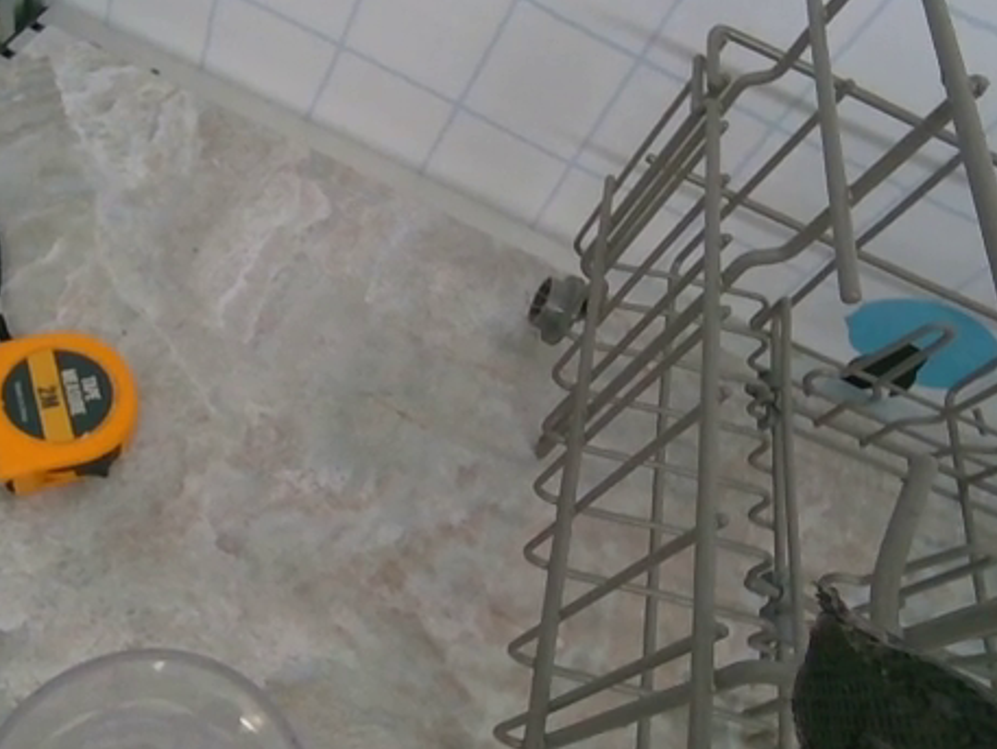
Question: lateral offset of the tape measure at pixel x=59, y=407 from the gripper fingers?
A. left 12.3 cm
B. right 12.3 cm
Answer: A

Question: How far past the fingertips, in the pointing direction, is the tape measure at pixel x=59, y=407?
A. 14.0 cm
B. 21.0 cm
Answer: B

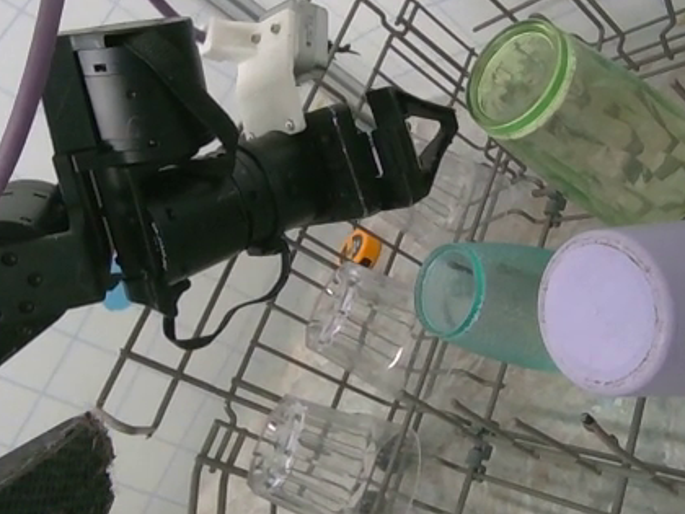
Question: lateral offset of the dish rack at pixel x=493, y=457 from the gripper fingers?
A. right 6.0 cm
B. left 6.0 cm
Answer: A

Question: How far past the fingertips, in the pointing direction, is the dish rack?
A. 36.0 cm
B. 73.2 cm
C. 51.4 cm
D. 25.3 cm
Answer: D

